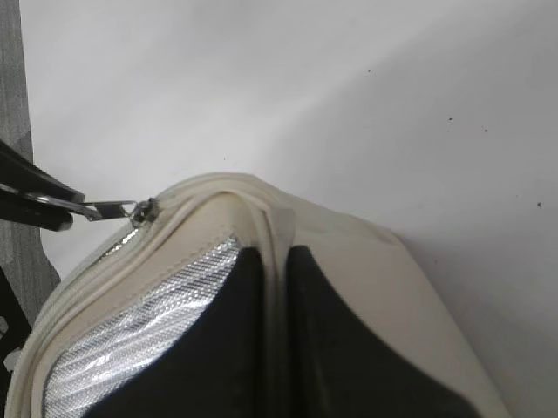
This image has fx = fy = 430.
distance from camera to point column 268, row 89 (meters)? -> 0.305 meters
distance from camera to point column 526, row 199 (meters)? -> 0.208 meters
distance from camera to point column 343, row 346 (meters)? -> 0.073 meters
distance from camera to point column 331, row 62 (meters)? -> 0.285 meters
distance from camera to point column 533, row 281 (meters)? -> 0.198 meters
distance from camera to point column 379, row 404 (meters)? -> 0.056 meters
